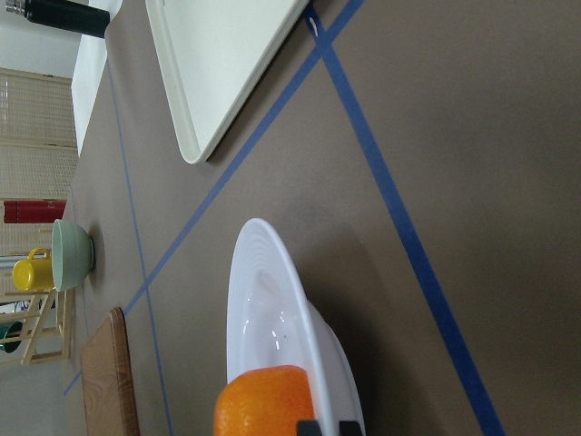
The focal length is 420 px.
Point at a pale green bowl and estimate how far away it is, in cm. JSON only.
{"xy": [73, 249], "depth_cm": 74.5}
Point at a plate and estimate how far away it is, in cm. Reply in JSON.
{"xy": [275, 329], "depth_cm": 26.6}
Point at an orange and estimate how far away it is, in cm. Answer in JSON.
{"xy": [265, 401], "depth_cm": 17.7}
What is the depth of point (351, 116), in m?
0.235
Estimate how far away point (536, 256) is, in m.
0.157
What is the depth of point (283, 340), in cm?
25.8
